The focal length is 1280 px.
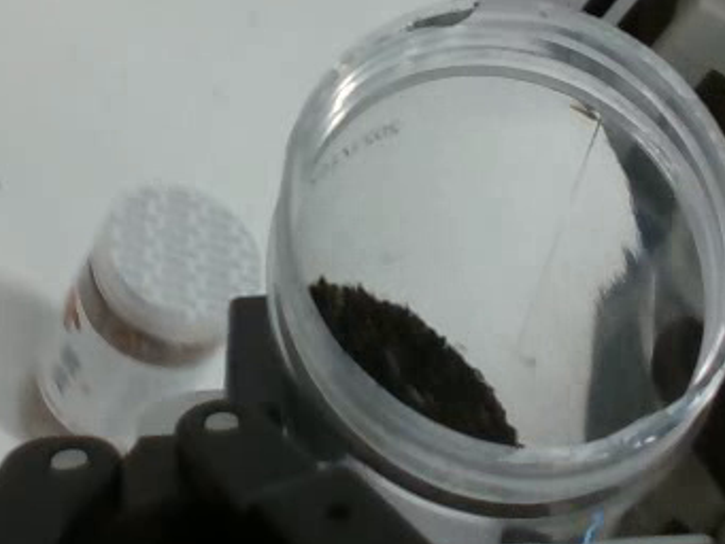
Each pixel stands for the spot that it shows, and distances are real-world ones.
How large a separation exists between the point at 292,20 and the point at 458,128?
0.624 meters

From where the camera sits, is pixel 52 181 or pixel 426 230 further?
pixel 52 181

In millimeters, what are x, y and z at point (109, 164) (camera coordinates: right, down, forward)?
(-130, -55, 650)

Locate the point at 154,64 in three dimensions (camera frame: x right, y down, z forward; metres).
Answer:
(-0.117, -0.117, 0.712)

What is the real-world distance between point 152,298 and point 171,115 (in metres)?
0.256

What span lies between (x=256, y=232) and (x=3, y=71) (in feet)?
0.514

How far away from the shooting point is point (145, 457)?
0.488 feet

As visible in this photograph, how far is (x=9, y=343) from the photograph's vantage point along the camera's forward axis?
21.99 inches

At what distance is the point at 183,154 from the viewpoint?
68.0 cm

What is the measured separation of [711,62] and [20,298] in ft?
2.948

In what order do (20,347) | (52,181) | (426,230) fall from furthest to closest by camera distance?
(52,181), (20,347), (426,230)

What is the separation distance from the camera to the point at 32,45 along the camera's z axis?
0.676 metres

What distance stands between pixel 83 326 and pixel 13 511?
1.168 ft

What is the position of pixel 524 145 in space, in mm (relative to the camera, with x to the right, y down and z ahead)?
(24, -19, 191)

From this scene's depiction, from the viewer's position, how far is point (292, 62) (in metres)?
0.772

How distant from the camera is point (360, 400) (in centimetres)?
16.8

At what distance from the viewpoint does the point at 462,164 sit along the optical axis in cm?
19.0

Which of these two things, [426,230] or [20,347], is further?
[20,347]

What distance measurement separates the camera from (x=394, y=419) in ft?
0.549

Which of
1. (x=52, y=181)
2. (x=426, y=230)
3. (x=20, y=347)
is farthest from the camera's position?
(x=52, y=181)

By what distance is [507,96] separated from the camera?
0.626ft

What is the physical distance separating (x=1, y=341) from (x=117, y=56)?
0.688ft
